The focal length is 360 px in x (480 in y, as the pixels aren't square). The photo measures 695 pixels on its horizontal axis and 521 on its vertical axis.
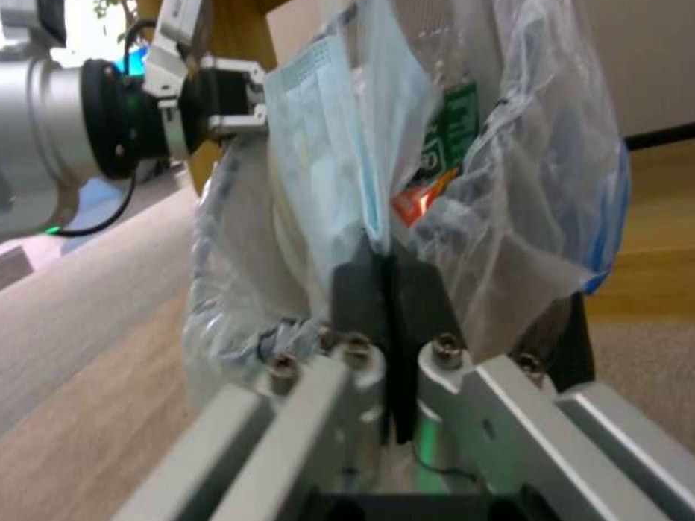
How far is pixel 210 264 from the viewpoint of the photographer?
0.239 meters

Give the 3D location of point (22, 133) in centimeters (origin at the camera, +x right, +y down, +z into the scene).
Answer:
(-20.8, -6.1, 23.0)

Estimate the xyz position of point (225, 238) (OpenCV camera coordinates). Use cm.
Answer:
(-8.4, -1.2, 25.1)

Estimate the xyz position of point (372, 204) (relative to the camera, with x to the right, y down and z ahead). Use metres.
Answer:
(0.010, -0.017, 0.143)

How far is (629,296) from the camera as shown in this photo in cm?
57.6

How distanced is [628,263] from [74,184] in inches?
27.96

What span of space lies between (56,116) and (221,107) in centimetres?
10.4

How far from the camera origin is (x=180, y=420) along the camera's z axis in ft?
2.564

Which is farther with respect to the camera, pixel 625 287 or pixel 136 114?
pixel 625 287

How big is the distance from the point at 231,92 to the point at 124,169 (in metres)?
0.089

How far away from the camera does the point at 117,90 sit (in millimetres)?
250

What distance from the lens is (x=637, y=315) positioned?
1.909 feet

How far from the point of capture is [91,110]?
0.790 feet

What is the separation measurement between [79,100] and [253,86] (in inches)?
4.49

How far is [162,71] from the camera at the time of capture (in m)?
0.253

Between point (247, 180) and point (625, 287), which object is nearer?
point (247, 180)

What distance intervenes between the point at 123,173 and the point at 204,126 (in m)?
0.066

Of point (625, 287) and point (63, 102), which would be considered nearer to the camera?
point (63, 102)

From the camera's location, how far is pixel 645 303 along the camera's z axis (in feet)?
1.879

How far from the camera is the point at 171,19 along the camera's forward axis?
25.9cm

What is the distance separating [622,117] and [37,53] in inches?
49.30
